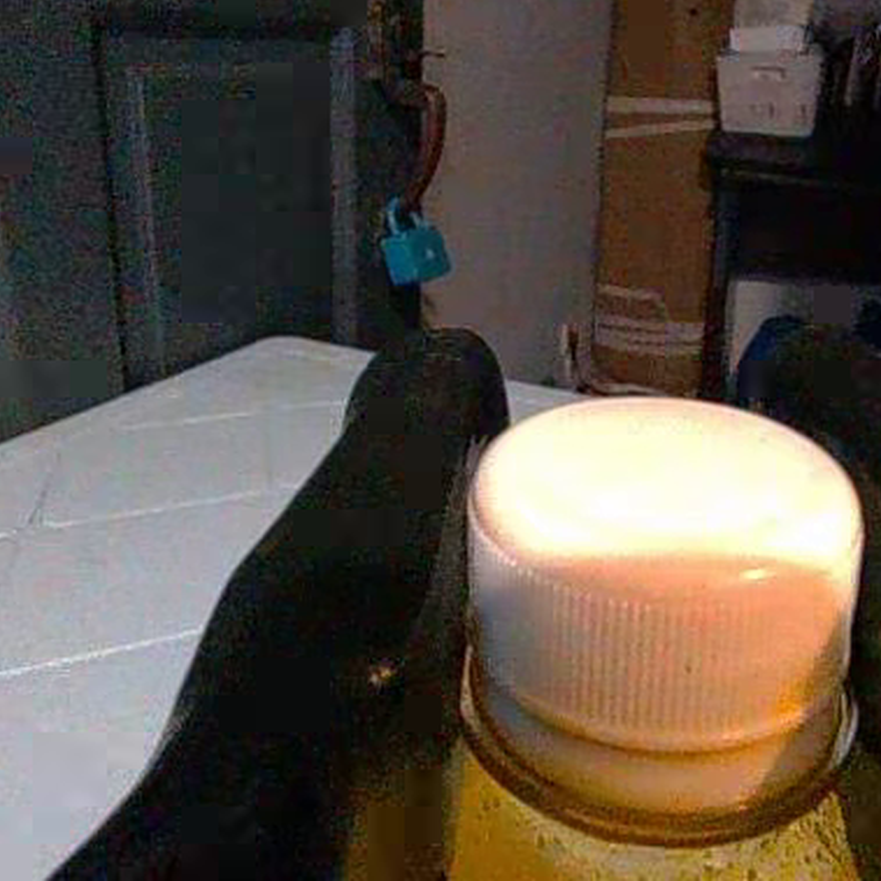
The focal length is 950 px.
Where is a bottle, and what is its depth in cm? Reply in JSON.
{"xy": [659, 717], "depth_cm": 6.1}
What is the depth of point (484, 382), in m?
0.088
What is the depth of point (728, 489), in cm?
6.8
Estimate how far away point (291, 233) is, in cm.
74.8
